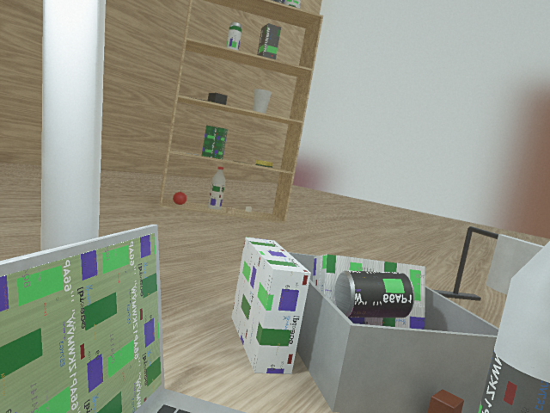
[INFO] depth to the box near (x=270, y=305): 0.615 m
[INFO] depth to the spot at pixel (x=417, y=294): 0.772 m
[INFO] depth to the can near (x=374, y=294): 0.667 m
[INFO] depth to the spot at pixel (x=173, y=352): 0.644 m
